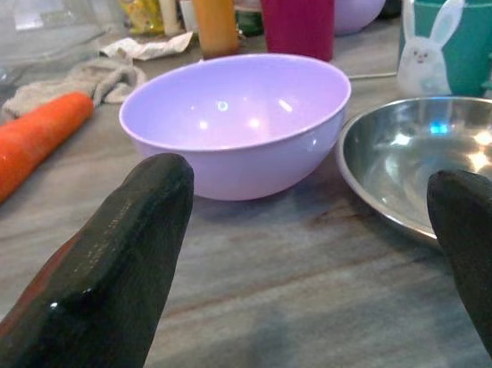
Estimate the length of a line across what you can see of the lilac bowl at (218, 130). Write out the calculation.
Actual size ≈ 10.8 cm
Endpoints: (136, 144), (344, 111)
Apparent size = √((344 − 136)² + (144 − 111)²) = 211 px
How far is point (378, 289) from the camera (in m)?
0.173
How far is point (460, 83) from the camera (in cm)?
27.0
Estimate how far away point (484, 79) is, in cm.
27.2
